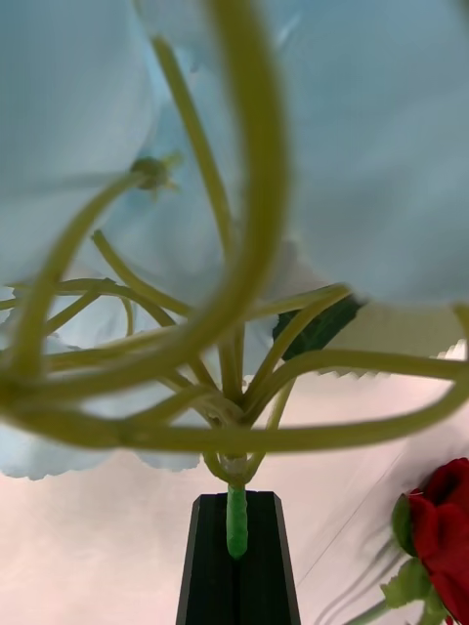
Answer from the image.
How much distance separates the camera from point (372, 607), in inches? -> Maybe 8.8 inches.
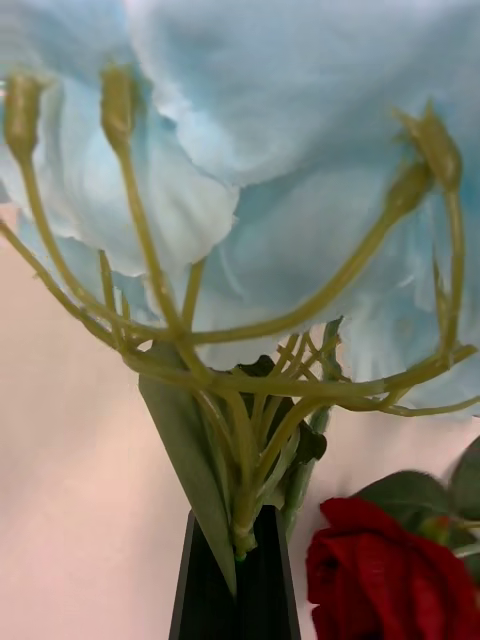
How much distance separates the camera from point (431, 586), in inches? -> Maybe 7.3 inches.
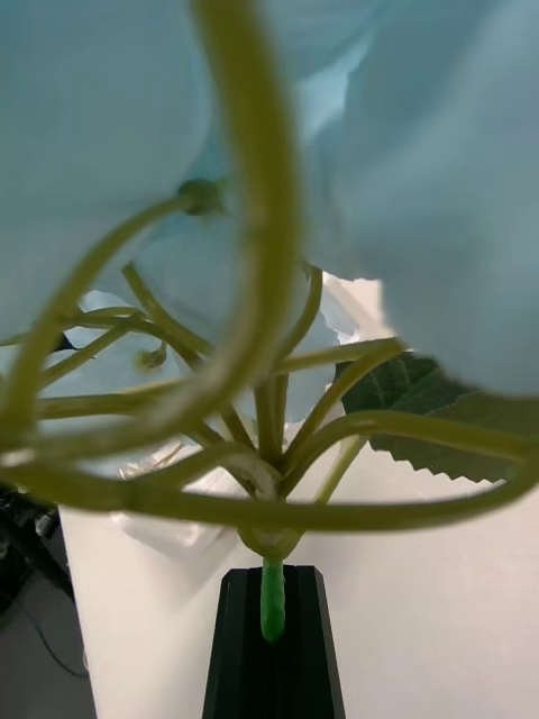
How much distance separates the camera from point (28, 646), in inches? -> Maybe 73.5 inches.
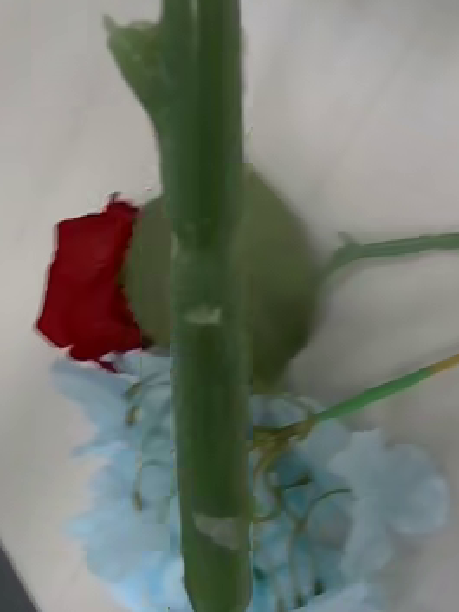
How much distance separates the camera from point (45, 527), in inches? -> Maybe 16.7 inches.
